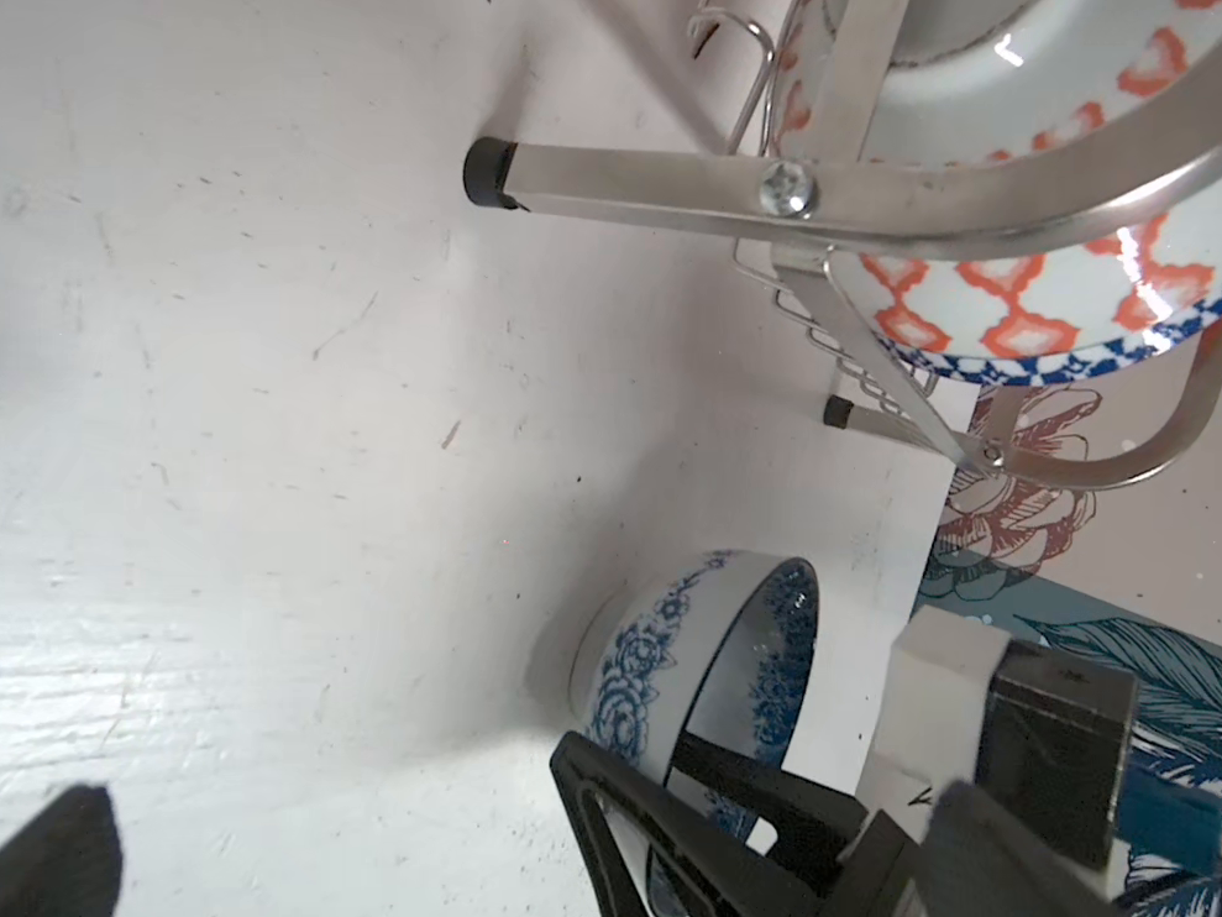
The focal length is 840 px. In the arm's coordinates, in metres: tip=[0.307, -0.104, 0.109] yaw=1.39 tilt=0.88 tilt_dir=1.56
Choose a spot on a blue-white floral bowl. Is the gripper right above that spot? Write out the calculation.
Blue-white floral bowl: pixel (696, 659)
Going straight down, the gripper lands at: (100, 523)
Offset right in the image ≈ 0.142 m
Offset up in the image ≈ -0.088 m
Image right, in the arm's axes = (cos(yaw), sin(yaw)) = (cos(1.39), sin(1.39)) = (0.180, 0.984)
Image up, in the arm's axes = (-sin(yaw), cos(yaw)) = (-0.984, 0.180)
Move = offset right · image right + offset up · image up = 0.142 · (0.180, 0.984) + (-0.088) · (-0.984, 0.180) = (0.112, 0.124) m
Target = tip + move = (0.307, -0.104) + (0.112, 0.124) = (0.419, 0.020) m
Length of the move = √(0.112² + 0.124²) = 0.167 m
Lined up (within 0.02 m)? 0.167 ≥ 0.02, so no
